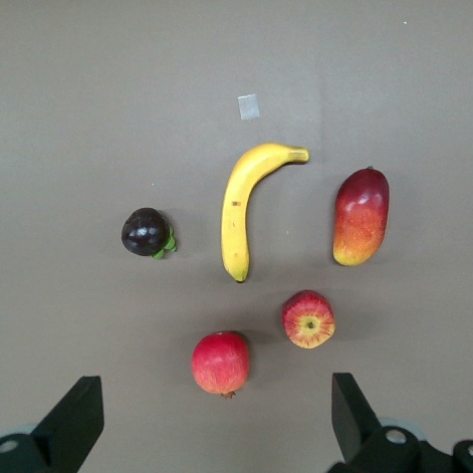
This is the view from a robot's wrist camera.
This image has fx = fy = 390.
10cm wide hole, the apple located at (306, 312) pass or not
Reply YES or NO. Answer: YES
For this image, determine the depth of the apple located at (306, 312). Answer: 47.6cm
